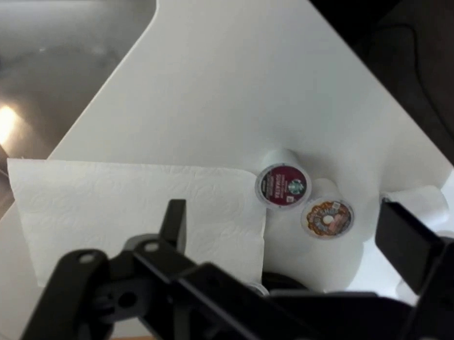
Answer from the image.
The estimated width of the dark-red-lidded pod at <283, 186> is 4.7 centimeters.
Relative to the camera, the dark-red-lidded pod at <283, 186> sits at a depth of 31.4 centimeters.
